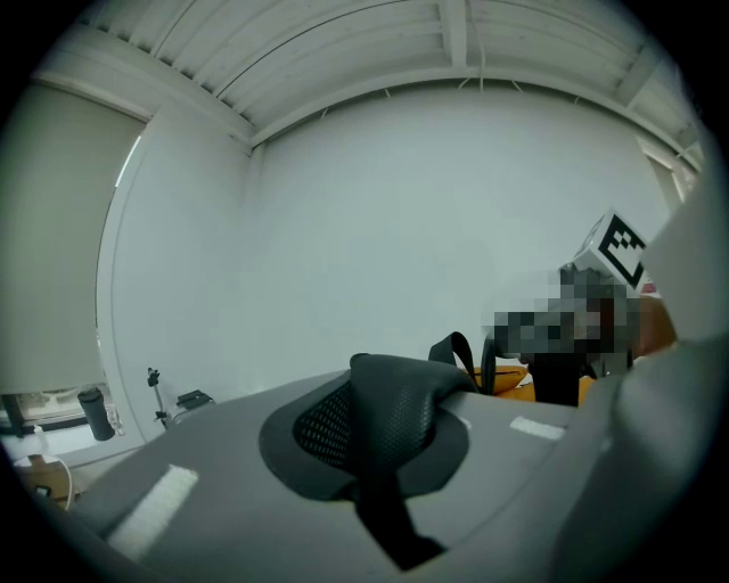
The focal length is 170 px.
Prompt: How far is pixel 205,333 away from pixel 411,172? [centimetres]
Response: ~182.4 cm

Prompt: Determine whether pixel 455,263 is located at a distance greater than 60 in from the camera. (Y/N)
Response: N

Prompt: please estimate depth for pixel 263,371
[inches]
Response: ~49.6 in

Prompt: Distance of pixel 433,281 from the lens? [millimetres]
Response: ~876 mm

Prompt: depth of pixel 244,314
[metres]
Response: ~1.331 m

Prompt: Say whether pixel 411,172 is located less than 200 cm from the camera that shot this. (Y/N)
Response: Y

